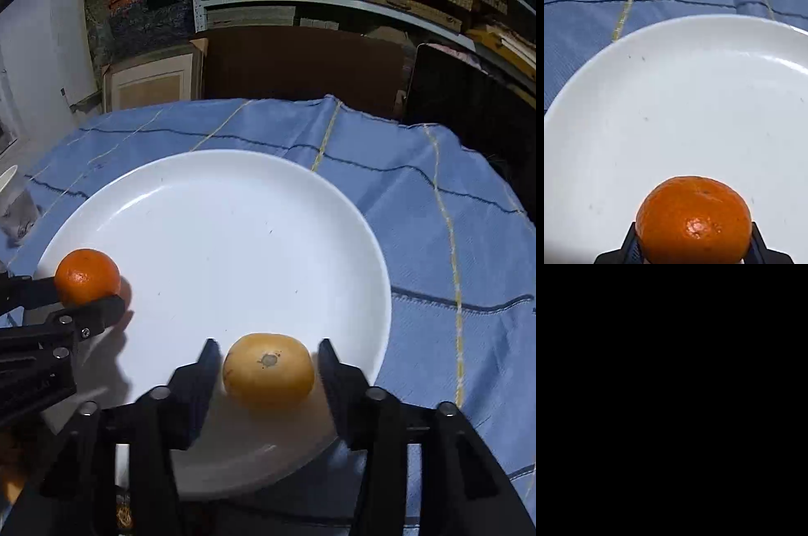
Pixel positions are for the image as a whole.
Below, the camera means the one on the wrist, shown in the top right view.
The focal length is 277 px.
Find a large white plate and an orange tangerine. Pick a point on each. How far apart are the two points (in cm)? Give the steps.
Large white plate: at (742, 100), depth ~ 18.7 cm
Orange tangerine: at (695, 228), depth ~ 8.8 cm
Offset in the image plane ~ 7.3 cm
Depth offset = 18.7 - 8.8 = 9.9 cm
Straight-line distance = sqrt(offset in the image plane**2 + depth offset**2) = sqrt(7.3**2 + 9.9**2) = 12.3 cm
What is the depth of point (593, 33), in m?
0.22
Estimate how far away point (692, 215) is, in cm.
9.0
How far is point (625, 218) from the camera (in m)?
0.14
